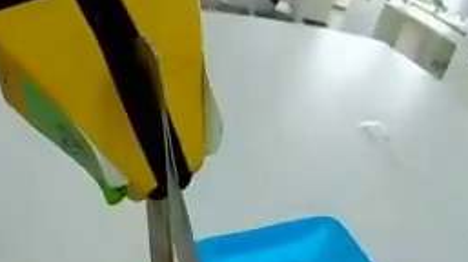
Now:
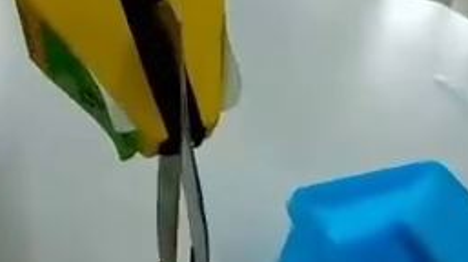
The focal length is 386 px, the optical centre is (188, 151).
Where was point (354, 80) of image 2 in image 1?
[276, 127]
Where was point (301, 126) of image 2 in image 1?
[217, 174]
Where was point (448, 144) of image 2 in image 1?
[365, 192]
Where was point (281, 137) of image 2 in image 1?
[196, 185]
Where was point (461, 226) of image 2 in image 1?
out of view
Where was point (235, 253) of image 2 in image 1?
out of view
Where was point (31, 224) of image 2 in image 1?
out of view
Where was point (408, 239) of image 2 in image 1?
out of view
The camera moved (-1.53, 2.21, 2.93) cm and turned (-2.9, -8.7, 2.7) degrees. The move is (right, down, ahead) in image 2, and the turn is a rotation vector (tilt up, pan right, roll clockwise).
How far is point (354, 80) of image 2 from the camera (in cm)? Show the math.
In image 1: (276, 127)
Lens distortion: too large to triangulate
Depth ≈ 39.6 cm
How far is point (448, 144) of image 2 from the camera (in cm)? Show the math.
In image 1: (365, 192)
Lens distortion: too large to triangulate
Depth ≈ 32.0 cm
